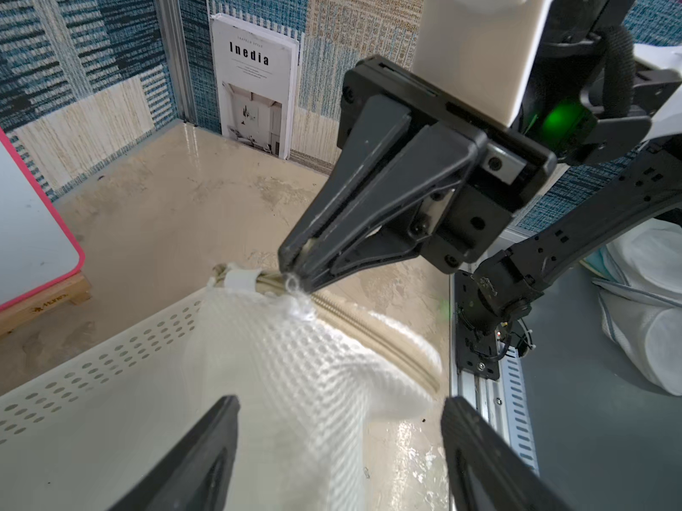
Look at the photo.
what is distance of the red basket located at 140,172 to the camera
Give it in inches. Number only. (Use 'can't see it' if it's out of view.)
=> can't see it
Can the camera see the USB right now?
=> no
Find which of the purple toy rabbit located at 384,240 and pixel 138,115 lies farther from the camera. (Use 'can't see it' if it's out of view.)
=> can't see it
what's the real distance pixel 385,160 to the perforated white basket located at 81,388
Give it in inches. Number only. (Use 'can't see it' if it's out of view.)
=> 15.3
